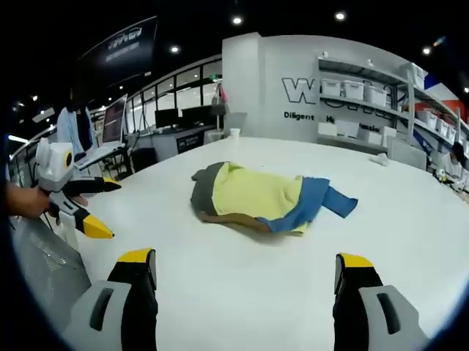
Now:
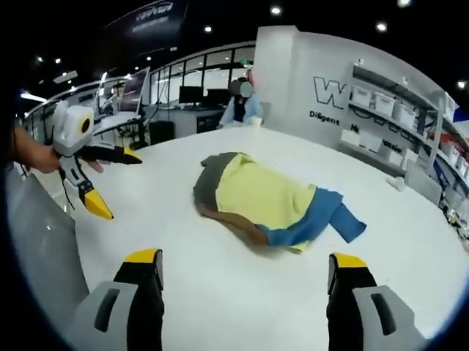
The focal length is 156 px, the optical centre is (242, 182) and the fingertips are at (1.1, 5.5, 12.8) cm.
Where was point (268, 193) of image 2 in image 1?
[260, 191]
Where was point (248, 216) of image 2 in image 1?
[246, 212]
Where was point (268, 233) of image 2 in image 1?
[268, 223]
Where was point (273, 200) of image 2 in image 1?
[266, 196]
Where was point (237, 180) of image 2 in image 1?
[229, 186]
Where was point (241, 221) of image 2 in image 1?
[242, 218]
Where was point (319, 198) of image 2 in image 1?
[308, 186]
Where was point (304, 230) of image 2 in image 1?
[301, 215]
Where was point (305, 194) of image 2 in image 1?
[294, 185]
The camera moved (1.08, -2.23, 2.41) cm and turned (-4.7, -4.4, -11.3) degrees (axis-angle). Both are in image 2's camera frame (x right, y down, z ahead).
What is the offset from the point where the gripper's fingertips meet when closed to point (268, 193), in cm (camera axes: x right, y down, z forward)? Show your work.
Same point in image 1: (260, 191)
Lens distortion: small
With the camera's turn undone = (260, 191) rotated by (4.7, 4.4, 11.3) degrees = (271, 183)
Disparity in y = 183 - 193 = -10 px
Pixels from centre = 183 - 182 = 1 px
Depth = (focal length * move down - pixels from centre * move ahead) / disparity = (156 * (-2.23) - 1 * 2.41) / (-10) = (-347.88 - 2.41) / (-10) = -350.29 / (-10) = 35.0 cm
Right of the camera = (x - centre x) * depth / focal length = (268 - 242) * 35.0 / 156 = 5.8 cm
Down from the camera = (y - centre y) * depth / focal length = (193 - 182) * 35.0 / 156 = 2.5 cm
Offset = (right, down, depth) - fingertips = (5.8, 2.5, 35.0) - (1.1, 5.5, 12.8) = (4.7, -3.0, 22.2) cm
Between the fingers? no
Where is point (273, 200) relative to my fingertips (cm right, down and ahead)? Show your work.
Same point in image 1: (266, 196)
Lens distortion: small
With the camera's turn undone = (266, 196) rotated by (4.7, 4.4, 11.3) degrees = (276, 189)
Disparity in y = 189 - 200 = -11 px
Pixels from centre = 189 - 182 = 7 px
Depth = (focal length * move down - pixels from centre * move ahead) / disparity = (156 * (-2.23) - 7 * 2.41) / (-11) = (-347.88 - 16.87) / (-11) = -364.75 / (-11) = 33.2 cm
Right of the camera = (x - centre x) * depth / focal length = (273 - 242) * 33.2 / 156 = 6.6 cm
Down from the camera = (y - centre y) * depth / focal length = (200 - 182) * 33.2 / 156 = 3.8 cm
Offset = (right, down, depth) - fingertips = (6.6, 3.8, 33.2) - (1.1, 5.5, 12.8) = (5.5, -1.7, 20.4) cm
Between the fingers? no
